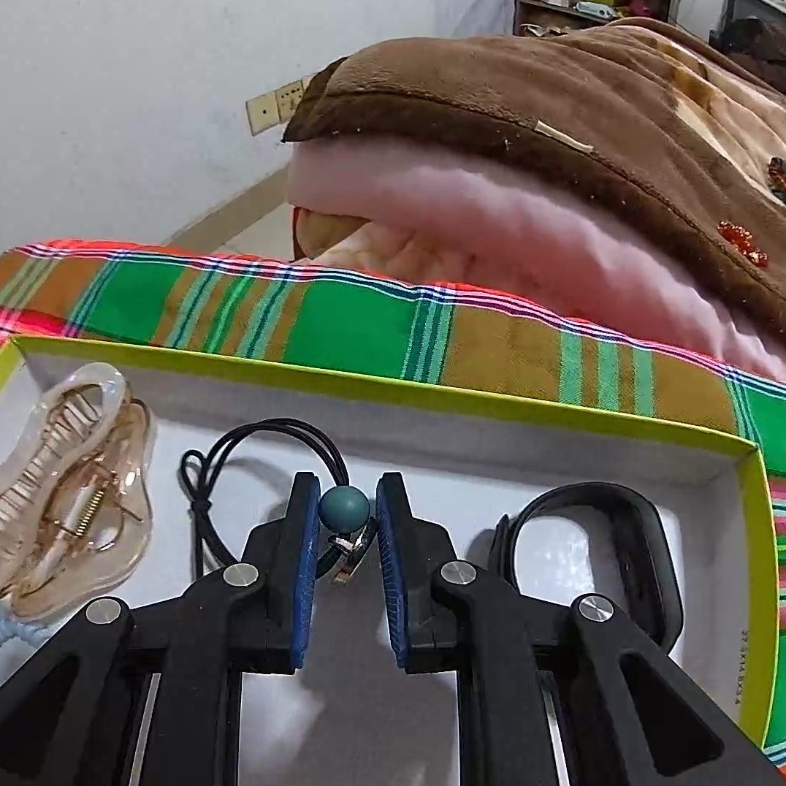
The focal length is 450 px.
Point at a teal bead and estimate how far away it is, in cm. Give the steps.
Location: (345, 509)
Endpoints: (344, 485), (344, 534)
Span in pixels = 534 - 485 = 49 px
Real span: about 1.3 cm
Depth = focal length * real span / span in pixels = 450 * 1.3 / 49 = 11.9 cm
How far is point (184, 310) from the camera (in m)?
0.185
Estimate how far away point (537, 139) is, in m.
0.233
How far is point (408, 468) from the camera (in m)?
0.136
